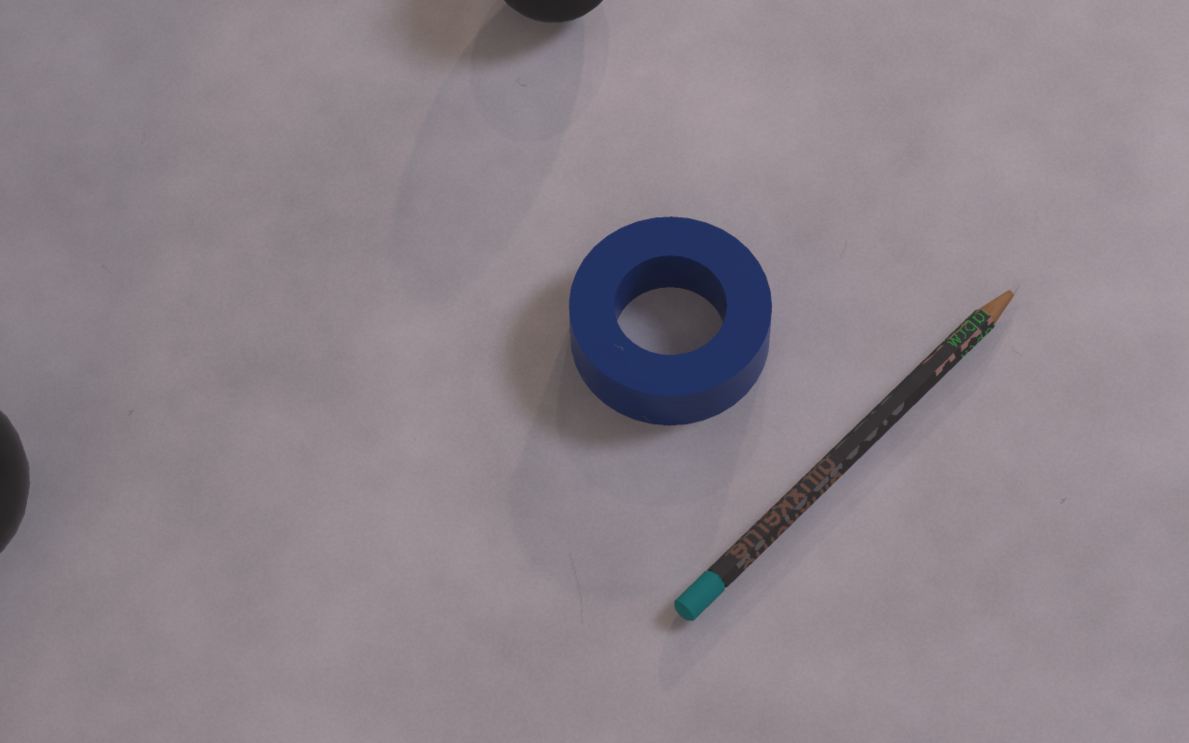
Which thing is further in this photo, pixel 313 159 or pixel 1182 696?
pixel 313 159

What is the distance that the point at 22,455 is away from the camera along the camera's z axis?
88.0 cm

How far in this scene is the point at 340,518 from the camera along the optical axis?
0.91 m

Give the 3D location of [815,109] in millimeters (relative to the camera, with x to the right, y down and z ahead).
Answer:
(66, -79, 966)

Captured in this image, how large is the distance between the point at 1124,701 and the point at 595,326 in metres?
0.18

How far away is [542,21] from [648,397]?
0.439 ft

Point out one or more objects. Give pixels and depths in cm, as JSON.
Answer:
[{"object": "pencil", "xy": [840, 459], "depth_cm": 90.5}]

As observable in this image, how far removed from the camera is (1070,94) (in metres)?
0.97

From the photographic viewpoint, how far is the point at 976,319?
0.93 m

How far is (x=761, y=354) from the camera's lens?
914 mm

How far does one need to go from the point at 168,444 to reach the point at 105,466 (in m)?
0.02

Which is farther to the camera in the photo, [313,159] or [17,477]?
[313,159]

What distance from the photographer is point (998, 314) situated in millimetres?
927

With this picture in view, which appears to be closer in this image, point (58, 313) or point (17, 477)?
point (17, 477)

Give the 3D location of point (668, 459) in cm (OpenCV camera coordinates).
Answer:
(2.1, 2.5, 91.4)

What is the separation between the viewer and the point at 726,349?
908mm

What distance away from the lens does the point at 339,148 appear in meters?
0.96

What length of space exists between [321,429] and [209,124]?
0.11m
